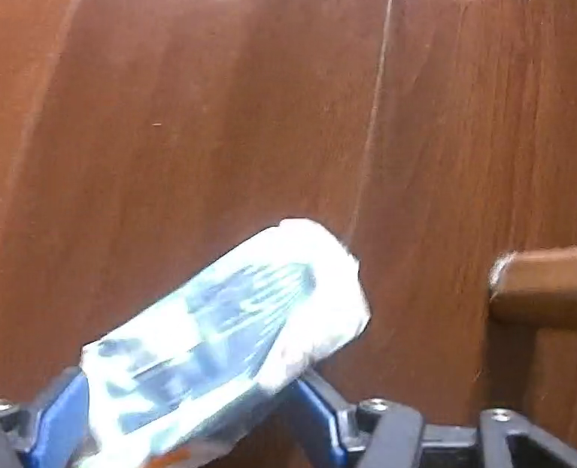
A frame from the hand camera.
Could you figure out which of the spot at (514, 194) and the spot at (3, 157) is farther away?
the spot at (514, 194)

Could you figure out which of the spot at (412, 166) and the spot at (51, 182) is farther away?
the spot at (412, 166)

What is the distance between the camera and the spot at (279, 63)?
approximately 241 millimetres

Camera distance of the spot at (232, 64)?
approximately 237 millimetres

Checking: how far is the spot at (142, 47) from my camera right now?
approximately 229 millimetres

